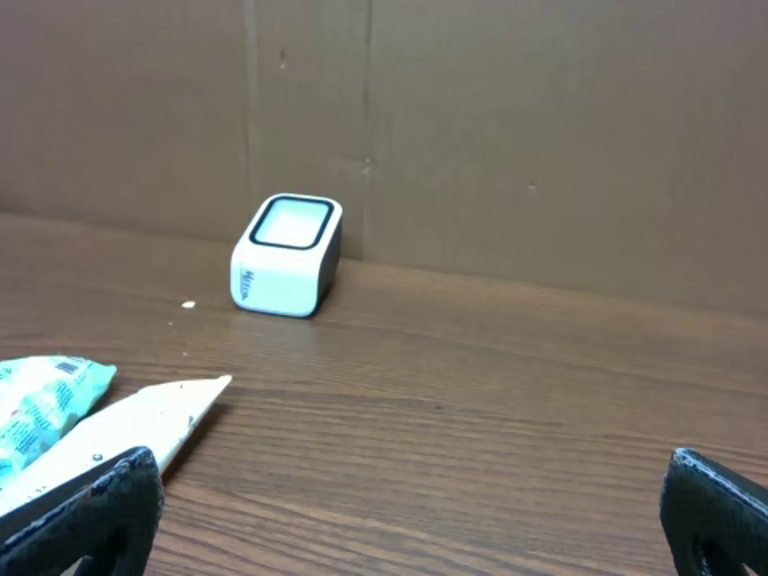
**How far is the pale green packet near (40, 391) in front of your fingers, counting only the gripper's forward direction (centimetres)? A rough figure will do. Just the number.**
20

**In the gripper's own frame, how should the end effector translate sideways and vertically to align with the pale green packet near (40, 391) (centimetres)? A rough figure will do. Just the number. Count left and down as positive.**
(24, 13)

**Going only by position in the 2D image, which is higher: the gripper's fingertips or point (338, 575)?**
the gripper's fingertips

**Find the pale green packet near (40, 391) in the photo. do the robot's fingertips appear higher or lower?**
lower

